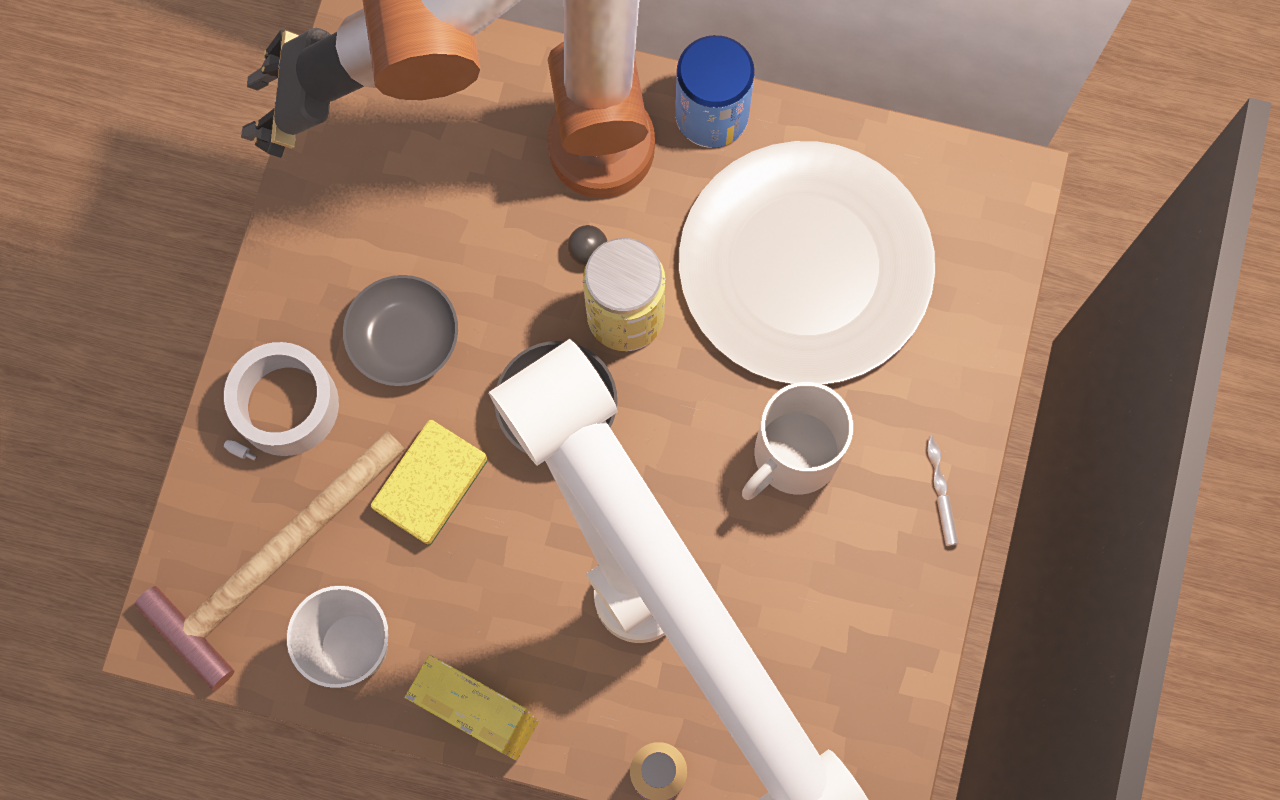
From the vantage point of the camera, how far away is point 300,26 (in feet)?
8.209

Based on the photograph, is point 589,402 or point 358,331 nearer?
point 589,402

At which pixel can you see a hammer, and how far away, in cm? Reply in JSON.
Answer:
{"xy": [258, 568], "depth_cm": 165.7}

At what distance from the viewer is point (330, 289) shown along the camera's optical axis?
174.8 centimetres

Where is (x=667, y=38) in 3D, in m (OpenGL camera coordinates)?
(0.032, 0.414, -2.036)

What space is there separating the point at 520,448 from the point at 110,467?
2.977 ft

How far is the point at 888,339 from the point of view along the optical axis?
1717mm

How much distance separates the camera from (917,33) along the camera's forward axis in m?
1.869

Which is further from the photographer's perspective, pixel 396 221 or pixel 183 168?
pixel 183 168

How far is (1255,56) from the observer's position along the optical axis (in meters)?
2.480

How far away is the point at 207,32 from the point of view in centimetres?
250.1

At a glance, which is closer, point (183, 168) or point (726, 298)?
point (726, 298)

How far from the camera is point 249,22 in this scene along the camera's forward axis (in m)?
2.504

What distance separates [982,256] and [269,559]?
748 mm

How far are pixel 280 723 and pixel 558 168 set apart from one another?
913 millimetres

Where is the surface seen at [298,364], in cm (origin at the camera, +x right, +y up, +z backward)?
(-32.9, 3.4, -170.9)

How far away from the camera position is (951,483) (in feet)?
5.568

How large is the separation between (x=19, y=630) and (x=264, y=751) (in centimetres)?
36.0
